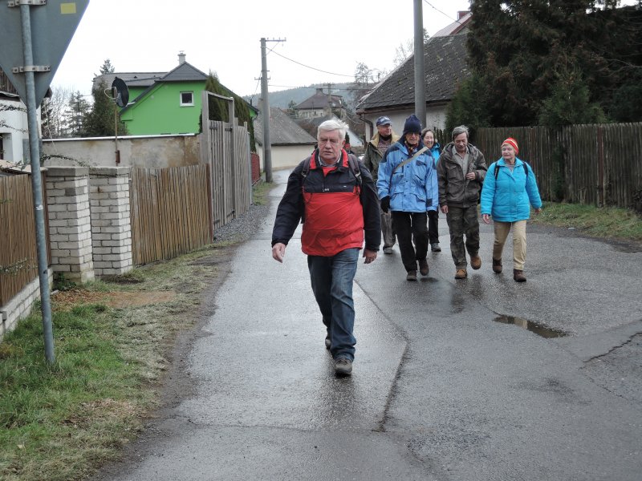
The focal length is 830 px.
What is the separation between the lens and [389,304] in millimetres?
8516

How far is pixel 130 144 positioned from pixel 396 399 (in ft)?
49.4

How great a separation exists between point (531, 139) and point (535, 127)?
37 cm

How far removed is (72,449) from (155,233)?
764 cm

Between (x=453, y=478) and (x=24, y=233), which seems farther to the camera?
(x=24, y=233)

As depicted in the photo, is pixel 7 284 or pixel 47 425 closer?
pixel 47 425

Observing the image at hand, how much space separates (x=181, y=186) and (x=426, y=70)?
23.7 metres

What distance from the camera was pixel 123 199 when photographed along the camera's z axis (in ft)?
34.2

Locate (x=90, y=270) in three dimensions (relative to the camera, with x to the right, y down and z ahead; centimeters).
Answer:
(-265, 35, 955)

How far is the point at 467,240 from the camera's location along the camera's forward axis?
1018 centimetres

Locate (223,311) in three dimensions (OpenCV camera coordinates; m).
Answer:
(-0.98, 0.71, 8.35)

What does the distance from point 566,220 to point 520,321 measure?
889 centimetres

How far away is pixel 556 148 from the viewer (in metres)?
18.6

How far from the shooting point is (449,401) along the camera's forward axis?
5.28 meters

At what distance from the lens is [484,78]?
22.6 meters

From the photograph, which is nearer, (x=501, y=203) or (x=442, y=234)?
(x=501, y=203)

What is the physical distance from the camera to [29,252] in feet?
25.7

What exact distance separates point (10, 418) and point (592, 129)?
14.7 m

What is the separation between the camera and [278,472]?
13.7ft

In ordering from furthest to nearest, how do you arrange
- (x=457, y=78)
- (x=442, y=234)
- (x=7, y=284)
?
(x=457, y=78)
(x=442, y=234)
(x=7, y=284)

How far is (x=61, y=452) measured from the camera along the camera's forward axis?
434 centimetres

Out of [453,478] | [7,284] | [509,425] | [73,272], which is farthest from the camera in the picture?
[73,272]

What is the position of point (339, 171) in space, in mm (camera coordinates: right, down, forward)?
(133, -507, 6148)
